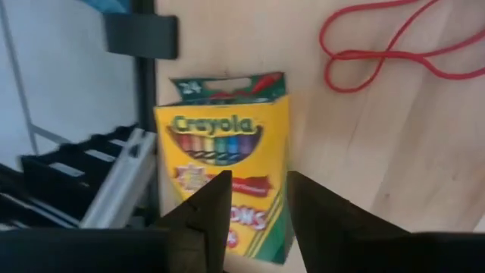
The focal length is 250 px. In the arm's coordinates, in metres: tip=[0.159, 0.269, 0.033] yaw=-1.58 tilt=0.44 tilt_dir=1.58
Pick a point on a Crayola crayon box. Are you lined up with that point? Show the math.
Crayola crayon box: pixel (254, 165)
Going straight down, the gripper lands at: (279, 159)
Gap right in the image: about -0.013 m
Gap up in the image: about -0.005 m
Image right, in the arm's axes = (cos(yaw), sin(yaw)) = (cos(-1.58), sin(-1.58)) = (-0.009, -1.000)
Image up, in the arm's axes = (-sin(yaw), cos(yaw)) = (1.000, -0.009)
Move = gap right * image right + gap up * image up = -0.013 * (-0.009, -1.000) + (-0.005) * (1.000, -0.009) = (-0.005, 0.013) m
Goal = tip + move = (0.159, 0.269) + (-0.005, 0.013) = (0.154, 0.282) m
Length of the move = sqrt((-0.005)^2 + 0.013^2) = 0.014 m
Lined up (within 0.02 m)? 0.014 < 0.02, so yes
